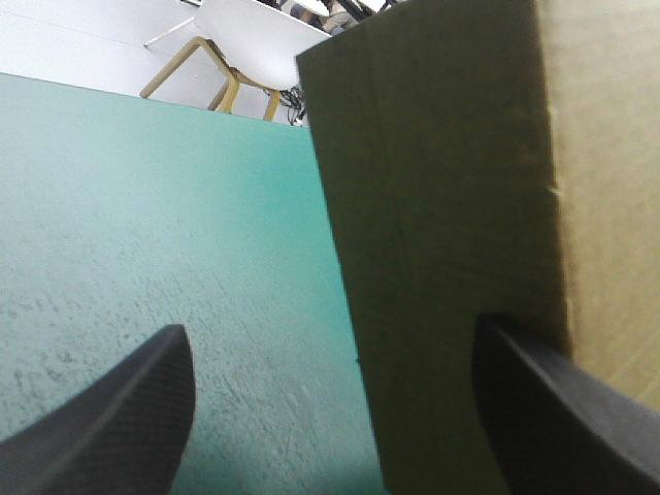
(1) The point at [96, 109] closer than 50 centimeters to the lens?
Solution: no
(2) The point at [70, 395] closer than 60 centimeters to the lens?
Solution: yes
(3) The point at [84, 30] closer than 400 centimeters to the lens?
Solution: yes
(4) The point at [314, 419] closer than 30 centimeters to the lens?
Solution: no
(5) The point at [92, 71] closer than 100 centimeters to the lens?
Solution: no
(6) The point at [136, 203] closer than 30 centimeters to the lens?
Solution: no
